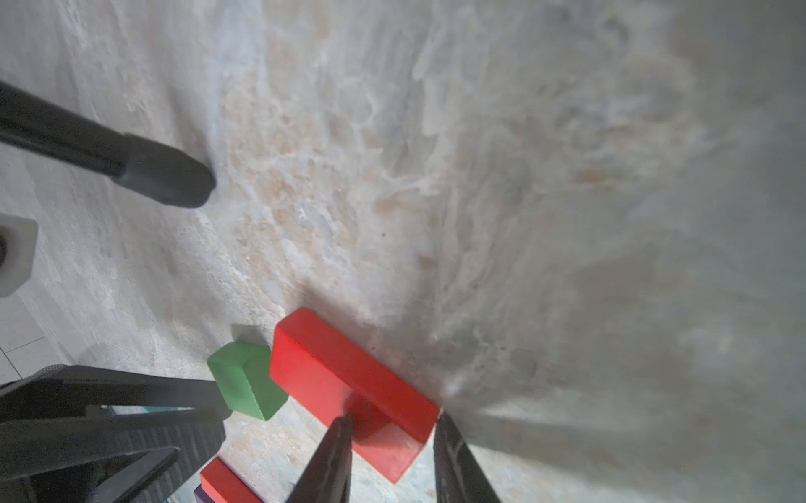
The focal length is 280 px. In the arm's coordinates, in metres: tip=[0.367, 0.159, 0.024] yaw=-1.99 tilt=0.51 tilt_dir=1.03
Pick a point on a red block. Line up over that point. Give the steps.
Red block: at (349, 375)
Going straight down, the gripper lands at: (394, 424)
Error right in the picture: about -0.016 m
Error up in the picture: about 0.015 m
Picture right, in the arm's axes = (cos(yaw), sin(yaw)) = (cos(-1.99), sin(-1.99)) = (-0.407, -0.913)
Picture up, in the arm's axes = (-sin(yaw), cos(yaw)) = (0.913, -0.407)
Move = error right * picture right + error up * picture up = -0.016 * (-0.407, -0.913) + 0.015 * (0.913, -0.407) = (0.020, 0.009) m
New position = tip + move = (0.367, 0.159) + (0.020, 0.009) = (0.387, 0.168) m
Distance to move = sqrt(0.020^2 + 0.009^2) = 0.022 m
Lined up before moving (within 0.02 m)? 0.022 >= 0.02, so no
